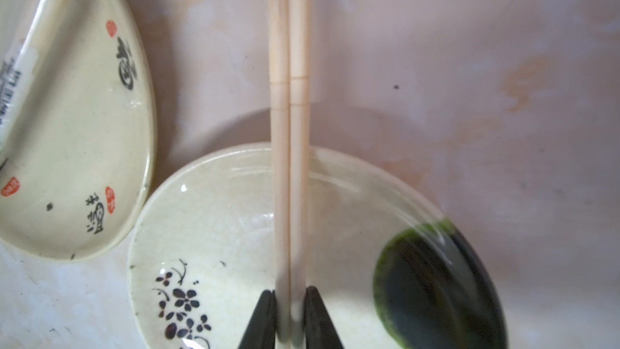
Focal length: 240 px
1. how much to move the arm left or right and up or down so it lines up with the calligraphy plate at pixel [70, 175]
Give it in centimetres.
Left 10.9 centimetres, then up 3.0 centimetres.
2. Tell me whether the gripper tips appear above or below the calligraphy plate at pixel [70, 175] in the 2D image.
Below.
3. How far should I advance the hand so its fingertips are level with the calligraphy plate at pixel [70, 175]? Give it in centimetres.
Approx. 4.2 centimetres.
